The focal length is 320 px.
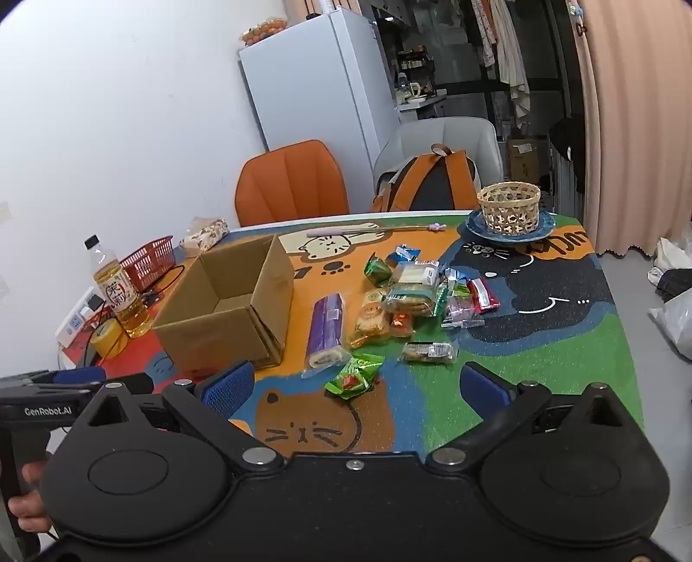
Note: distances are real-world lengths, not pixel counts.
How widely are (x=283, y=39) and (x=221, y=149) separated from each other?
1.832 ft

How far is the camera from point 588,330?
31.1cm

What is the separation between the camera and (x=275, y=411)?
0.340m

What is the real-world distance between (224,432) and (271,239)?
48.0 centimetres

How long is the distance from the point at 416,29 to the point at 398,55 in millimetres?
423

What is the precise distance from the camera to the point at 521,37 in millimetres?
2112

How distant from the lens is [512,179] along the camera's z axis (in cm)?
260.1

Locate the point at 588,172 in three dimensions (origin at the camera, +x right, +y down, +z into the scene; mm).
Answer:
(1212, -585, 1277)

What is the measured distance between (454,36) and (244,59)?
2.506 m

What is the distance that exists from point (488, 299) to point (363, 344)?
0.557 feet

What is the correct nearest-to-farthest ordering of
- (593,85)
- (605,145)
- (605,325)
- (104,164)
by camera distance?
(605,325)
(104,164)
(593,85)
(605,145)

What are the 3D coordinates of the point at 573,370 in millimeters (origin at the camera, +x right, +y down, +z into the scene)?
(232, 90, 277)

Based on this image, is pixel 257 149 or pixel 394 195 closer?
pixel 394 195

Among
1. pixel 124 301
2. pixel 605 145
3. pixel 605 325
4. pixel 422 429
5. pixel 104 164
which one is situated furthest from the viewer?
pixel 605 145

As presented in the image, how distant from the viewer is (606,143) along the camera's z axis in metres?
1.118

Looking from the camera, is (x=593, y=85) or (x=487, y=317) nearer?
(x=487, y=317)

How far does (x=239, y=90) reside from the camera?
1.226 m

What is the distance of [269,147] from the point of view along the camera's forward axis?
1.391 meters

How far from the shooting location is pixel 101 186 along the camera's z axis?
2.454ft

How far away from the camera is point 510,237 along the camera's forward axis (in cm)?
47.1

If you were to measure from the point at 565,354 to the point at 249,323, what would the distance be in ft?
1.177

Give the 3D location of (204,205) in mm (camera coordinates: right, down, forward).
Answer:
(-593, -314, 1153)

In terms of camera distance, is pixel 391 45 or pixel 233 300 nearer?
pixel 233 300
